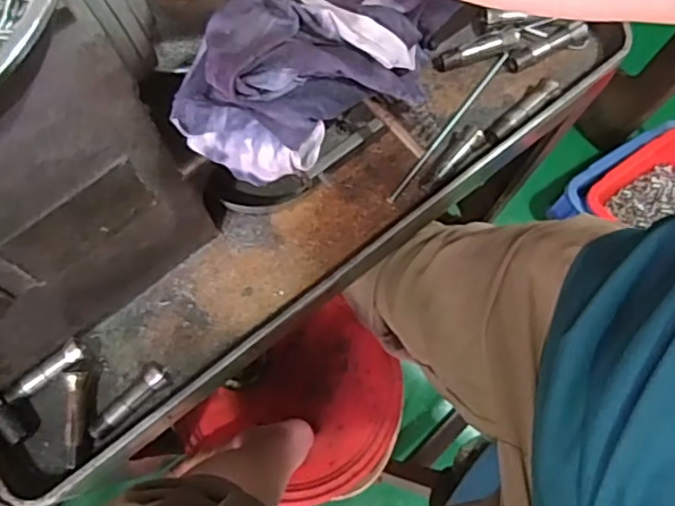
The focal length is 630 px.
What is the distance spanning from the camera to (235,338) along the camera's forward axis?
556 mm

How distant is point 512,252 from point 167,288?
0.298 m

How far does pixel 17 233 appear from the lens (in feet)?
1.265

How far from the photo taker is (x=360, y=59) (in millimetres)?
362

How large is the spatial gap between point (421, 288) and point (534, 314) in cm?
14.7

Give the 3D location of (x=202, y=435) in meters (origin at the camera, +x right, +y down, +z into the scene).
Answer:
(-0.177, 0.238, 0.828)

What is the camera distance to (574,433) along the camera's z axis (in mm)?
355

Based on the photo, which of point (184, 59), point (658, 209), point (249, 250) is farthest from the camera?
point (658, 209)

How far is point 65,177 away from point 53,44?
86mm

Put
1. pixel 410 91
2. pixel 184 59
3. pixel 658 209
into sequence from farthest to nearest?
pixel 658 209 > pixel 184 59 > pixel 410 91

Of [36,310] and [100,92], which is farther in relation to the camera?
[36,310]

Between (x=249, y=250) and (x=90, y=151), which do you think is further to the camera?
(x=249, y=250)

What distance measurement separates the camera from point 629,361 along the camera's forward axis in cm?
31.4

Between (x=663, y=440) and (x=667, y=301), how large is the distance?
0.212 feet

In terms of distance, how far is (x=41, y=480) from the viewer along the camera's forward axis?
51.1 cm

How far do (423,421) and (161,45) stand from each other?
89.0cm

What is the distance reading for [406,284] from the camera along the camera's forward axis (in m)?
0.620

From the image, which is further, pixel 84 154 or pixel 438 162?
pixel 438 162

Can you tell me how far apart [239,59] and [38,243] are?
0.610ft

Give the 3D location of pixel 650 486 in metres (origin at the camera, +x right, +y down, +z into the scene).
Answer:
(0.147, 0.109, 0.303)

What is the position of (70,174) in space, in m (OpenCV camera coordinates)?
(-0.161, -0.048, 0.378)

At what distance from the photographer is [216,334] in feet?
1.824

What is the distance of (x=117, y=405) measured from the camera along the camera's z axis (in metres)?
0.523
